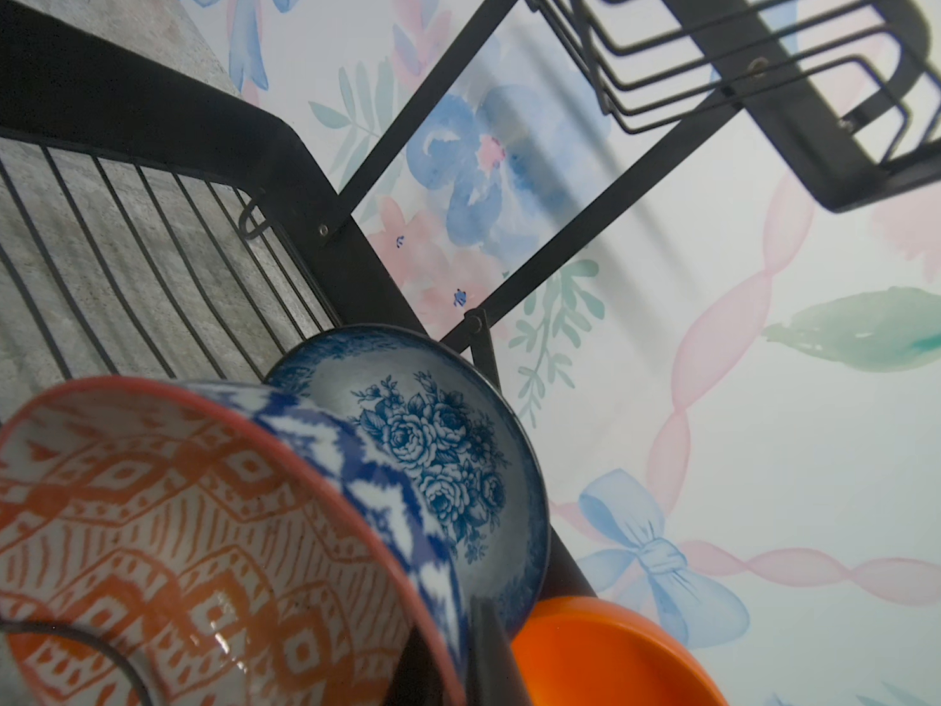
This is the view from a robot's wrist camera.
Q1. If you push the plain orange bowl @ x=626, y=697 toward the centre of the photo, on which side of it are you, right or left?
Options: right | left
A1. right

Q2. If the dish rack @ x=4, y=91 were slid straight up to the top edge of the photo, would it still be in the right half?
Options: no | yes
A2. no

